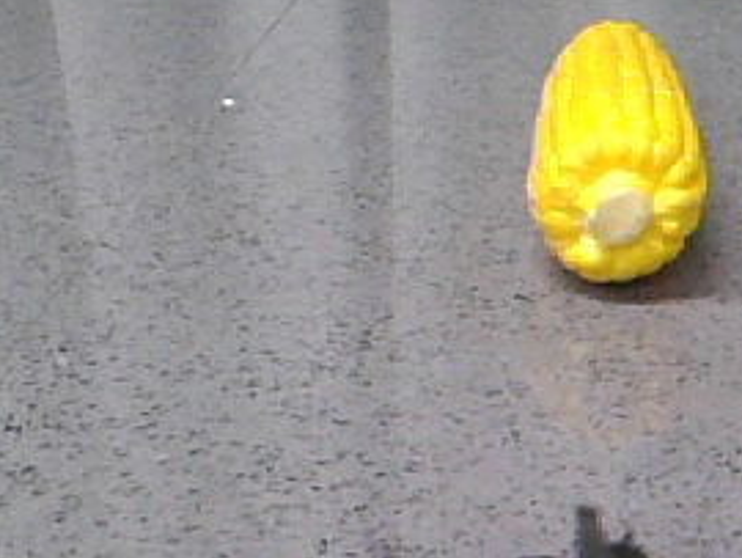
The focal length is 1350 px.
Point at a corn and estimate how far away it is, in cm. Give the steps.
Position in the image: (619, 155)
Edge pixels: (534, 152), (704, 152)
Size in pixels = 704 - 534 = 170 px
Actual size ≈ 4.7 cm
Depth = focal length × actual size / size in pixels = 1350 × 4.7 / 170 = 37.3 cm
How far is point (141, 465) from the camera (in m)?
0.289
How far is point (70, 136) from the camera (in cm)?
46.8
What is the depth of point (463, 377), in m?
0.326
